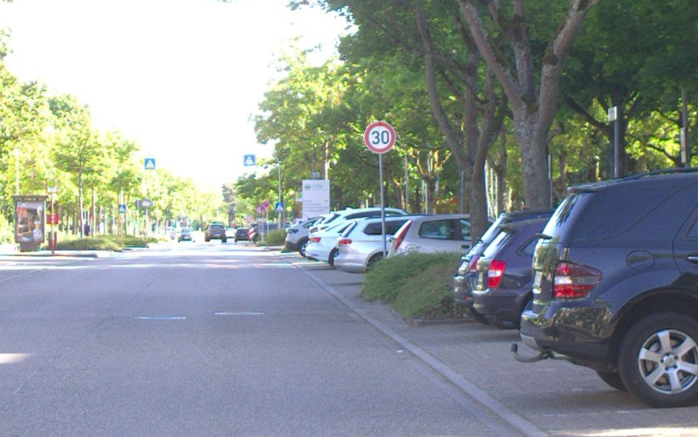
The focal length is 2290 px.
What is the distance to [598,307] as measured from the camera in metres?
17.4

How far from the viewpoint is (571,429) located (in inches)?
618

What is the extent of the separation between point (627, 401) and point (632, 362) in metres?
0.47

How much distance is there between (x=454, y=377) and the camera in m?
21.4

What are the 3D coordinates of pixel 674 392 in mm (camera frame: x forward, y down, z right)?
(17151, 1284, 2420)

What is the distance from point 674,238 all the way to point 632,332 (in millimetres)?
755

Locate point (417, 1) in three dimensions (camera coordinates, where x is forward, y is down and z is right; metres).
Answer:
(40.54, -3.80, 1.20)

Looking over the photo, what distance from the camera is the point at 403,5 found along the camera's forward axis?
38.7 metres

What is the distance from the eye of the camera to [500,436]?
617 inches

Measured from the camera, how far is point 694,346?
1716 cm

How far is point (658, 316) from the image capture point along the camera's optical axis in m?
17.4

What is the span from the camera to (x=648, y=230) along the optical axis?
1728cm

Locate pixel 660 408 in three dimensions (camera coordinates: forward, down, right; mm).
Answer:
(17018, 1390, 2293)

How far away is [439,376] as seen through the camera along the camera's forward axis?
841 inches

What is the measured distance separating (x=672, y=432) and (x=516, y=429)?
1.25 meters
